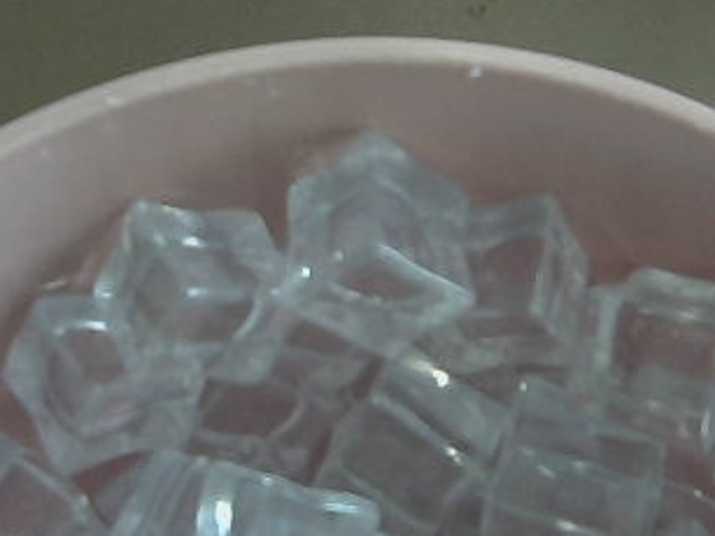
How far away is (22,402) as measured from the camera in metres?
0.169

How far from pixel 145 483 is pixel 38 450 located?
0.74 inches

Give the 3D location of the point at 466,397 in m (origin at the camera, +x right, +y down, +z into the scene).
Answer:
(0.017, 0.020, 0.167)

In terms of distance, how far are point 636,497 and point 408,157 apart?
60 mm

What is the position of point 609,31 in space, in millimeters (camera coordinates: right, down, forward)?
(59, -56, 256)

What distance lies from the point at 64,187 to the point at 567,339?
3.00 inches

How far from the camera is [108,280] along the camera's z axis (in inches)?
6.42

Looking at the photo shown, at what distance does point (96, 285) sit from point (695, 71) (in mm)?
158

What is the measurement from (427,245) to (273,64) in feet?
0.116

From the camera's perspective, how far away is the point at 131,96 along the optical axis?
0.137 m

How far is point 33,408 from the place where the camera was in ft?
0.554

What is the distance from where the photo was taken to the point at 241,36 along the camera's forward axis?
0.247 m

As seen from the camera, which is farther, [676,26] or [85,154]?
[676,26]

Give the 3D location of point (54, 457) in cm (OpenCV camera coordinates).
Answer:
(-4.8, 3.0, 17.0)

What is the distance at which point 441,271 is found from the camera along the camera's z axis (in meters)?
0.155

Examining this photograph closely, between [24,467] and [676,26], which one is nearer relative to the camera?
[24,467]

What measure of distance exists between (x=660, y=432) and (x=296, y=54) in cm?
7.4

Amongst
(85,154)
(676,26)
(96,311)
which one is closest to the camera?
(85,154)

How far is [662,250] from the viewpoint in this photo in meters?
0.162

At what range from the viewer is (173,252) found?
161 mm

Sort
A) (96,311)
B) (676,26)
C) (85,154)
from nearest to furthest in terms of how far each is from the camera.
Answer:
(85,154), (96,311), (676,26)

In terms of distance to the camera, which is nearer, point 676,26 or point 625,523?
point 625,523

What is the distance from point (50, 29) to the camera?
0.797ft
